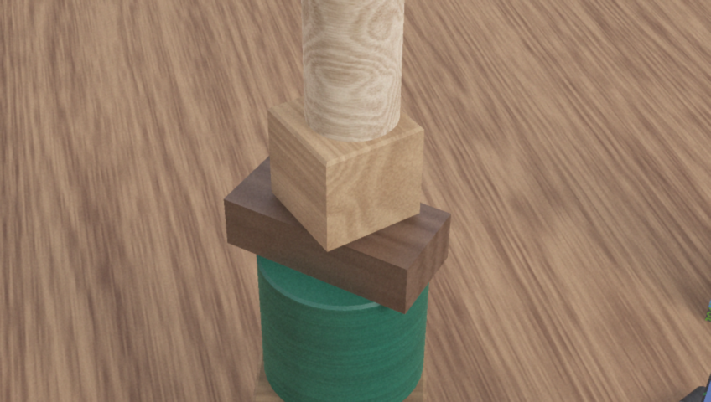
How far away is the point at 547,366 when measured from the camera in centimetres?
47.0

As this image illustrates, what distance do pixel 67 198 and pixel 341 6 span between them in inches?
12.23

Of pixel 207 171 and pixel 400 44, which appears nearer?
pixel 400 44

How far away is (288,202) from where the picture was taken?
33.8cm

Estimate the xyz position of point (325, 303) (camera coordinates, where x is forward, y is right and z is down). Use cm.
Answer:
(33.5, -0.9, 3.2)

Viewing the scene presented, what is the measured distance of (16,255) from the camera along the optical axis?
52.2 cm

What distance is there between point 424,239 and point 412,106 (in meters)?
0.298

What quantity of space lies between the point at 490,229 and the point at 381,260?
0.223 metres

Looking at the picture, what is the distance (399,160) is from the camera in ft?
1.050

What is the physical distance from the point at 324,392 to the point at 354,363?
0.68 inches

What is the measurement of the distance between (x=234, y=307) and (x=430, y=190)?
127mm

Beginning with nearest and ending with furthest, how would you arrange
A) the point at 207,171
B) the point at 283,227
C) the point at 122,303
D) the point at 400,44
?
the point at 400,44 < the point at 283,227 < the point at 122,303 < the point at 207,171

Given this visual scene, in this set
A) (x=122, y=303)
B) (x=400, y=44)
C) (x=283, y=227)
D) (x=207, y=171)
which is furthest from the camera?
(x=207, y=171)

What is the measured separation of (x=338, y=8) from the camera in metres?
0.285

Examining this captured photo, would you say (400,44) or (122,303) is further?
(122,303)

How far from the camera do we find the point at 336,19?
11.31 inches

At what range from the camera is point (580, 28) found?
690mm

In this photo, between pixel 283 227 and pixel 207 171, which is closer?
pixel 283 227

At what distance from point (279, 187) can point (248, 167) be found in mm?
240

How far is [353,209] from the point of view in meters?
0.321

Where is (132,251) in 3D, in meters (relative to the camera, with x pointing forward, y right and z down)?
(0.525, -0.108, 0.024)

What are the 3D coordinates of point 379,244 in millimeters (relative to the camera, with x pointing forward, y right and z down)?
(329, 7, 13)

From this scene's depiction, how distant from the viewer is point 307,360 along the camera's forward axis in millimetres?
353
